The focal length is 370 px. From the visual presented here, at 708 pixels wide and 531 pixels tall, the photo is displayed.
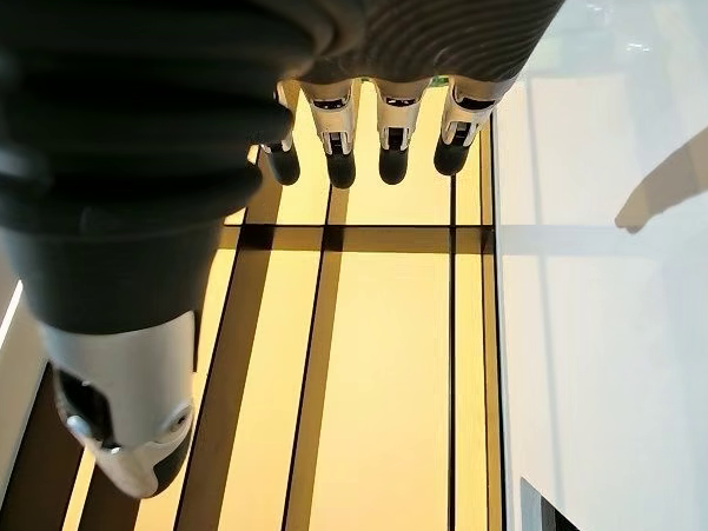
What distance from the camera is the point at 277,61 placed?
0.062m

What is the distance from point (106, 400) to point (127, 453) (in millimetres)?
16

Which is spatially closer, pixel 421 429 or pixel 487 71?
pixel 487 71

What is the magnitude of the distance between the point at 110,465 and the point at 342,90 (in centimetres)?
12.8

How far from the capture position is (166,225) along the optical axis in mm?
61

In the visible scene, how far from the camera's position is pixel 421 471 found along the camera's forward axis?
0.661m

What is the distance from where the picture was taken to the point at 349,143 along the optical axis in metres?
0.173

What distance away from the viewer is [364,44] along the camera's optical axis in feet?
0.270

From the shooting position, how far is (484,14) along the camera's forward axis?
0.260ft

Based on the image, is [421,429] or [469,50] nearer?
[469,50]

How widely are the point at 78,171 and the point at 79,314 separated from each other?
26mm

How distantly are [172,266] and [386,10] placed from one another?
6.5 centimetres

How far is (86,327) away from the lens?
0.217ft

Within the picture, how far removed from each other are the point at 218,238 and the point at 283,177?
4.87 inches

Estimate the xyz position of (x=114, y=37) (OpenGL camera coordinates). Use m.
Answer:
(-0.031, 0.030, -0.049)

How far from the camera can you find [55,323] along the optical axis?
2.56 inches

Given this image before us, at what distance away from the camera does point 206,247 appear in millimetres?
71

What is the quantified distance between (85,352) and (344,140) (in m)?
0.133

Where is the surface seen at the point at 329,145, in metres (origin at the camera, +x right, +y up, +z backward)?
(-0.011, 0.055, -0.172)

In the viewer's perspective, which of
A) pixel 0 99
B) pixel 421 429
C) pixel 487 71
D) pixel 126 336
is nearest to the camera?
pixel 0 99

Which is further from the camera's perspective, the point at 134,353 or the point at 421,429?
the point at 421,429

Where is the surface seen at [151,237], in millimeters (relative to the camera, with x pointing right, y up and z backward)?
(-34, 5, -61)

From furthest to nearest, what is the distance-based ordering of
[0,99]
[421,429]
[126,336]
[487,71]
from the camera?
[421,429] > [487,71] > [126,336] > [0,99]
